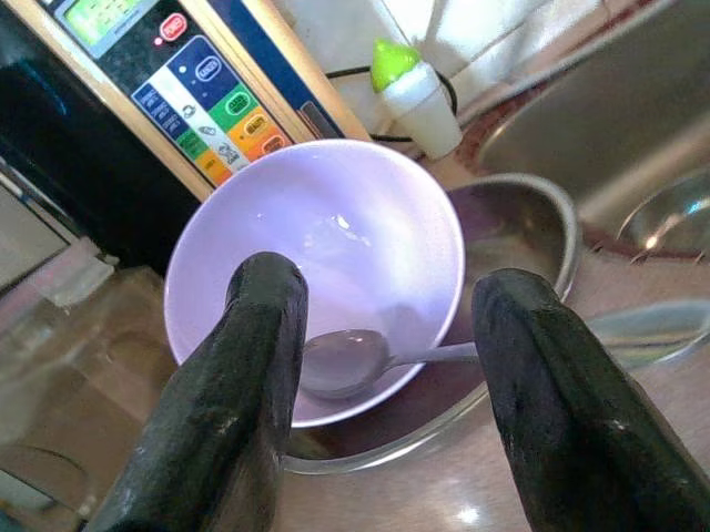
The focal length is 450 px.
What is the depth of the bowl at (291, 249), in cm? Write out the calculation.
True span ≈ 14.3 cm
Edges: (172, 256), (462, 239)
Span in pixels = √((462 − 172)² + (256 − 239)²) = 290 px
Distance from the camera = focal length × true span ÷ span in pixels = 450 × 14.3 ÷ 290 = 22.2 cm
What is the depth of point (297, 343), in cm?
8.8
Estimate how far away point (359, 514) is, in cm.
17.7
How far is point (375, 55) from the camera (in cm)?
38.1
